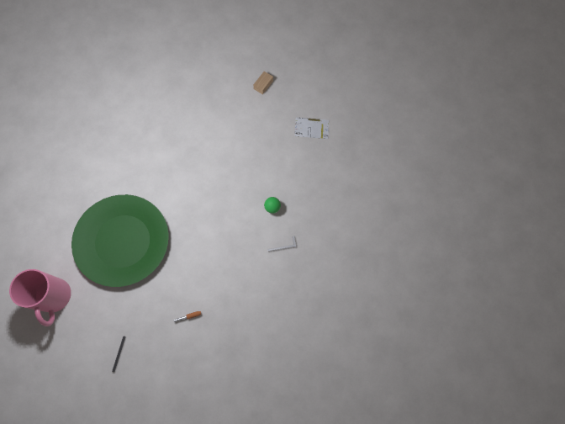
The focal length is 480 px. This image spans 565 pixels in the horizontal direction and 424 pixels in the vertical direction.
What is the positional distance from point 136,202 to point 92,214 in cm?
10.5

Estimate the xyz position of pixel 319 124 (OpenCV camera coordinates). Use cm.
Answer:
(9.5, -22.7, 123.3)

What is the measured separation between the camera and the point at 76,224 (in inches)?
43.99

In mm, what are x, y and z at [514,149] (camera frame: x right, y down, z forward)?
(604, -163, 1230)

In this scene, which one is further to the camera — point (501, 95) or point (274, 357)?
point (501, 95)

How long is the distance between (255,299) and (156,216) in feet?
0.993

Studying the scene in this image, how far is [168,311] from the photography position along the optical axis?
1.086 meters

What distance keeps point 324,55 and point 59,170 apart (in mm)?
741

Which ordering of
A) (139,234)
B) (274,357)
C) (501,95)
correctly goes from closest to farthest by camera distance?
(274,357) < (139,234) < (501,95)

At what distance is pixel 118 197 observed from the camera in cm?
114.0

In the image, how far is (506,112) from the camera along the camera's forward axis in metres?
1.261

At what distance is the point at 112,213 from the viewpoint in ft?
3.743

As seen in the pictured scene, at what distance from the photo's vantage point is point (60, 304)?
1.053 metres

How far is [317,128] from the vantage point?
1.229 m

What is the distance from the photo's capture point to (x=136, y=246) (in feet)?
3.683

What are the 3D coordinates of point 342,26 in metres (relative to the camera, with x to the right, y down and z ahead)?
(0.167, -0.515, 1.324)

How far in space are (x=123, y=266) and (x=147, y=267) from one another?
60 millimetres

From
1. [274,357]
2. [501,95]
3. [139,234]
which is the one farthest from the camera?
[501,95]

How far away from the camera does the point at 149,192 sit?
1167 mm

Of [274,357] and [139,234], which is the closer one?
[274,357]

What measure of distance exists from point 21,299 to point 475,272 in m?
1.012

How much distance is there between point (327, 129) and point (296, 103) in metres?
0.109

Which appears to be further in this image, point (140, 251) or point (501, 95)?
point (501, 95)
